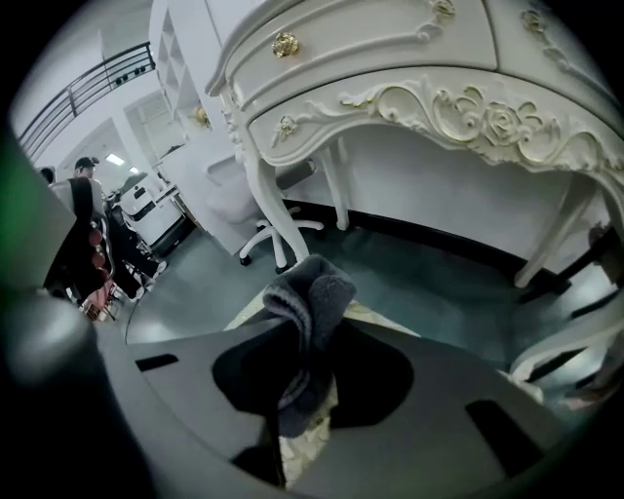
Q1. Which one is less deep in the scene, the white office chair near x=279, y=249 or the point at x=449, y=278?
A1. point at x=449, y=278

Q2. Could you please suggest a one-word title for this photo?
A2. Gripper

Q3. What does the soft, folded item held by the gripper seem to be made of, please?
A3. Fuzzy fabric

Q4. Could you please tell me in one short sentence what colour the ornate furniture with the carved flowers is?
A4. It is creamy white with gold accents.

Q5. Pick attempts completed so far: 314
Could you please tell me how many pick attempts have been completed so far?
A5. 314 pick attempts

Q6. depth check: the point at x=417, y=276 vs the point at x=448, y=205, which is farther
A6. point at x=417, y=276

